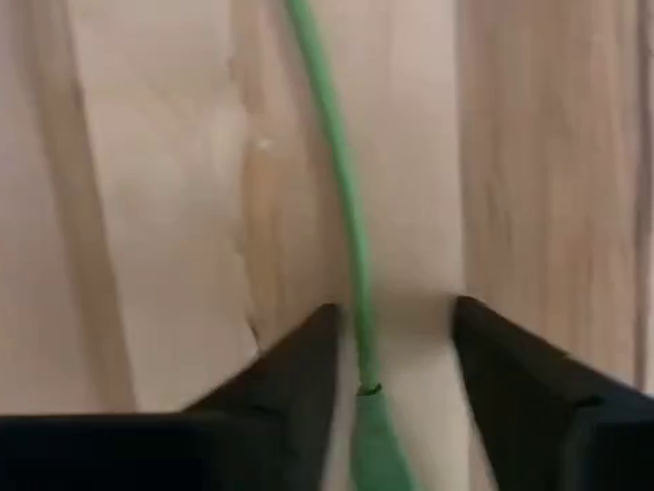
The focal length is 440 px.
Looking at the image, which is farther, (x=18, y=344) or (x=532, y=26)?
(x=18, y=344)

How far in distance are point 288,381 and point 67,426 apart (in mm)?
35

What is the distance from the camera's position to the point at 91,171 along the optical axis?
0.331 ft

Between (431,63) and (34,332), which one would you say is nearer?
(431,63)

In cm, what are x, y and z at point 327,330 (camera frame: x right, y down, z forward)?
(0.0, 1.7, 8.8)

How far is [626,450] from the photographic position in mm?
45

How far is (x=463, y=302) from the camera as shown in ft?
0.32

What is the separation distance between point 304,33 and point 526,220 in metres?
0.06

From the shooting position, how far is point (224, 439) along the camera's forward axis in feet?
0.13

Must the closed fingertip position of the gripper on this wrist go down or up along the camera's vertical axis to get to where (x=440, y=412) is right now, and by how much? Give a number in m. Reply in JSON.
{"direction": "down", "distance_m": 0.021}

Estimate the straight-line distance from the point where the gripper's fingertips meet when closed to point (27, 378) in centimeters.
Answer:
9.5

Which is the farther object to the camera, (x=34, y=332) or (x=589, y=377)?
(x=34, y=332)

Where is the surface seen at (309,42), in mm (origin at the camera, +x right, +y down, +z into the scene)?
(-3, -40, 88)

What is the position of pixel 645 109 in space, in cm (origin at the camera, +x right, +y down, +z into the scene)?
(6.3, -2.7, 8.3)

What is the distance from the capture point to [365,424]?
10.5 centimetres

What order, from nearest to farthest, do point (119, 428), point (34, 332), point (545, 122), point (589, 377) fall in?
point (119, 428) < point (589, 377) < point (545, 122) < point (34, 332)

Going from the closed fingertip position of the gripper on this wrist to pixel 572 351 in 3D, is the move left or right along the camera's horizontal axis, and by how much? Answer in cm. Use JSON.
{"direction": "right", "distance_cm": 3.6}

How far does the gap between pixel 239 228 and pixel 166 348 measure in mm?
35

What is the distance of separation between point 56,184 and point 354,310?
0.236 feet

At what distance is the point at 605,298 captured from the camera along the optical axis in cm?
9.2

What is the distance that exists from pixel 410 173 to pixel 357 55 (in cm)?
2.6

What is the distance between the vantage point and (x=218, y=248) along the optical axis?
10.1 cm

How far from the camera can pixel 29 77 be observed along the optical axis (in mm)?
98

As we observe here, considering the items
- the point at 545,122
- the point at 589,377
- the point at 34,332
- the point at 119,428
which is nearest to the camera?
the point at 119,428

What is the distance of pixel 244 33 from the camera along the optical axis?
90mm

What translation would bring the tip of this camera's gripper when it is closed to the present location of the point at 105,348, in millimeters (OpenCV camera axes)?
(-73, 6, 3)

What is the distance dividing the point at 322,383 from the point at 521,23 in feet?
0.26
